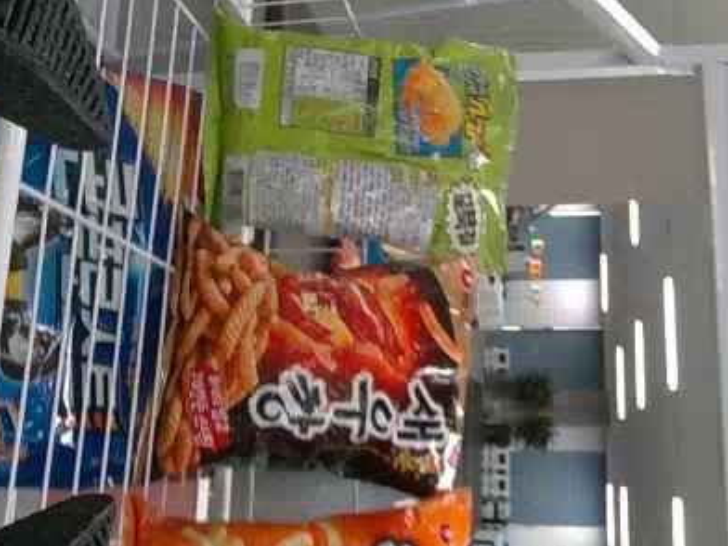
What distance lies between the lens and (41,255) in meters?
0.451

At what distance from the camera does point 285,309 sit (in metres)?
0.437

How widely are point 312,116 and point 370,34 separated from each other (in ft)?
4.577

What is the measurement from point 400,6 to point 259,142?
4.516 feet

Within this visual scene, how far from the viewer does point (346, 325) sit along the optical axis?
1.456 feet

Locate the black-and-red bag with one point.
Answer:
[325, 351]

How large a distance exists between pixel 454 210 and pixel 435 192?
0.018 meters

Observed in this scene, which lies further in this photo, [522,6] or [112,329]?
[522,6]

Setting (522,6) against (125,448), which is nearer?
(125,448)

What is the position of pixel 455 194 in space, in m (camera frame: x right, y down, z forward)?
(0.063, -0.054, 0.506)

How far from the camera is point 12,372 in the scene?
444mm

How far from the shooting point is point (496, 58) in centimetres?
52.8

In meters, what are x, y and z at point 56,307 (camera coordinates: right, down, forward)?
(-0.187, 0.022, 0.455)

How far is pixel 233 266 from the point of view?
1.463 feet

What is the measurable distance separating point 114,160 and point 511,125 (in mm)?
269

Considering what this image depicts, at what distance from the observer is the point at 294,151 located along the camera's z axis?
49.3cm

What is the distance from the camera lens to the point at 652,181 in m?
2.101
